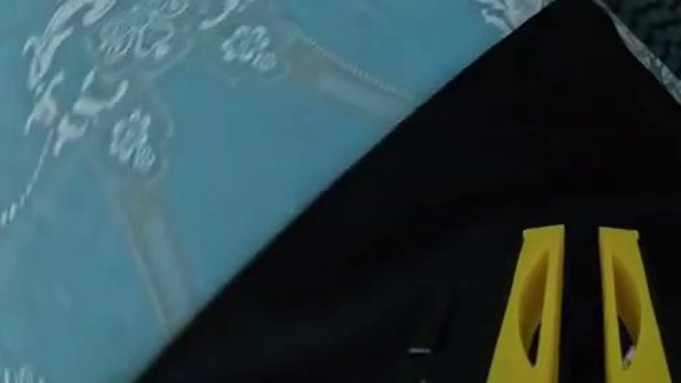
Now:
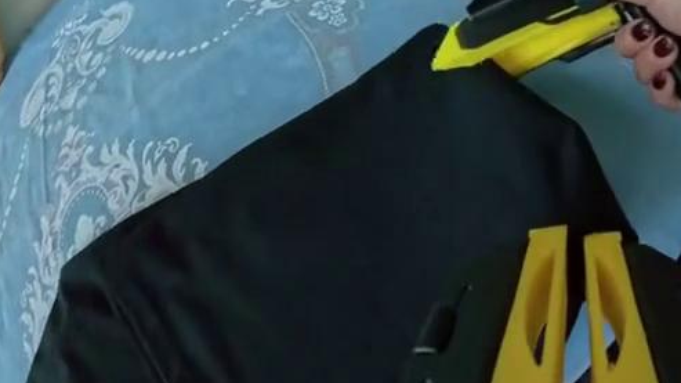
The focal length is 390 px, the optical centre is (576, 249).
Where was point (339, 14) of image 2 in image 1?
[144, 148]
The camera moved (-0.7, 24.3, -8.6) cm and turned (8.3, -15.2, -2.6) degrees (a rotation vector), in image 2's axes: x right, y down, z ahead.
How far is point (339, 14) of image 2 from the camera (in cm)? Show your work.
In image 1: (144, 148)
Lens distortion: too large to triangulate
Depth by eye ≈ 40.7 cm
